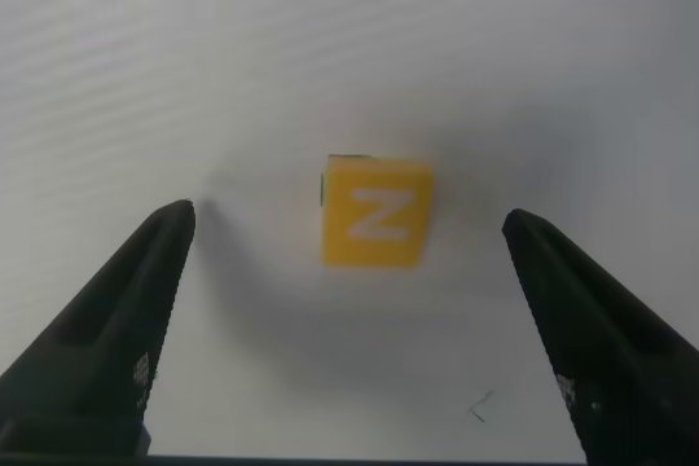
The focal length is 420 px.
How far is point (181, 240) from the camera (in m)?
0.117
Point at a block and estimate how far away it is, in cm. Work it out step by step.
Position in the image: (378, 189)
Endpoints: (375, 267), (378, 159)
Span in the image = √((378 - 375)² + (267 - 159)²) = 108 px
True span ≈ 3.1 cm
Distance = focal length × true span / span in the image = 420 × 3.1 / 108 = 12.1 cm
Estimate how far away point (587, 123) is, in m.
0.126
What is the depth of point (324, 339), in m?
0.154
